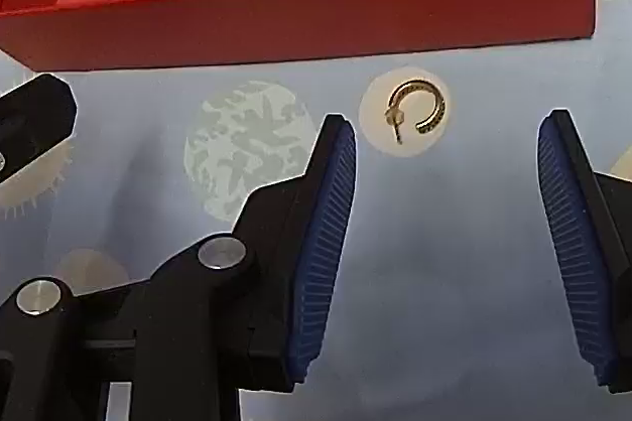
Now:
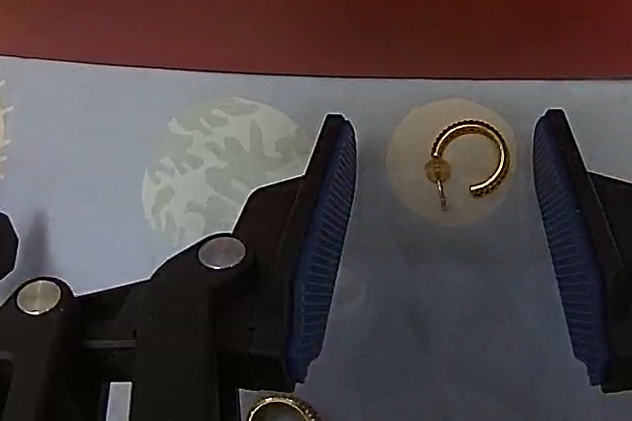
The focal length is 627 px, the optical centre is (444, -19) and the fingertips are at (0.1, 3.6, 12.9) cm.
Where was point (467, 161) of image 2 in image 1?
[415, 108]
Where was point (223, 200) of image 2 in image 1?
[244, 154]
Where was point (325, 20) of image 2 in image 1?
[313, 17]
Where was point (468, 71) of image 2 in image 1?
[414, 45]
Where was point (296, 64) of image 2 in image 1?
[294, 52]
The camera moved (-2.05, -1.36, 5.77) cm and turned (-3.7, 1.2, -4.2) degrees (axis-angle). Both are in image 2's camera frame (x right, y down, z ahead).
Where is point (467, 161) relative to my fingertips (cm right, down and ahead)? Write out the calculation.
Match in image 1: (415, 108)
Lens distortion: small
With the camera's turn undone = (415, 108) rotated by (3.7, -1.2, 4.2) degrees = (395, 64)
Parallax in y = 64 - 161 = -97 px
Pixels from centre = 64 - (-19) = 83 px
Depth = (focal length * move down - pixels from centre * move ahead) / parallax = (627 * (-1.36) - 83 * 5.77) / (-97) = (-852.72 - 478.91) / (-97) = -1331.63 / (-97) = 13.7 cm
Right of the camera ~ 0.5 cm
Down from the camera ~ 4.1 cm
Offset = (right, down, depth) - fingertips = (0.5, 4.1, 13.7) - (0.1, 3.6, 12.9) = (0.4, 0.5, 0.8) cm
Between the fingers? maybe
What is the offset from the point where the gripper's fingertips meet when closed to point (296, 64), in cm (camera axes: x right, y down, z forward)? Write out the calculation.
Match in image 1: (294, 52)
Lens distortion: small
With the camera's turn undone = (294, 52) rotated by (3.7, -1.2, 4.2) degrees = (277, 0)
Parallax in y = 0 - 64 = -64 px
Pixels from centre = 0 - (-19) = 19 px
Depth = (focal length * move down - pixels from centre * move ahead) / parallax = (627 * (-1.36) - 19 * 5.77) / (-64) = (-852.72 - 109.63) / (-64) = -962.35 / (-64) = 15.0 cm
Right of the camera = (x - centre x) * depth / focal length = (296 - 444) * 15.0 / 627 = -3.5 cm
Down from the camera = (y - centre y) * depth / focal length = (64 - (-19)) * 15.0 / 627 = 2.0 cm
Offset = (right, down, depth) - fingertips = (-3.5, 2.0, 15.0) - (0.1, 3.6, 12.9) = (-3.6, -1.6, 2.1) cm
Between the fingers? no
